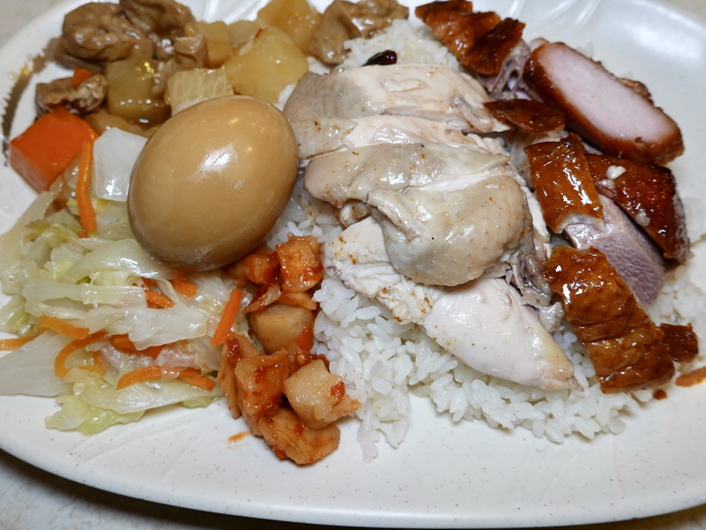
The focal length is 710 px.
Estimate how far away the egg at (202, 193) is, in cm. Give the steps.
Edge pixels: (214, 98), (214, 269)
Real span ≈ 4.9 cm
Span in pixels = 269 - 98 = 171 px
Depth = focal length * real span / span in pixels = 710 * 4.9 / 171 = 20.3 cm
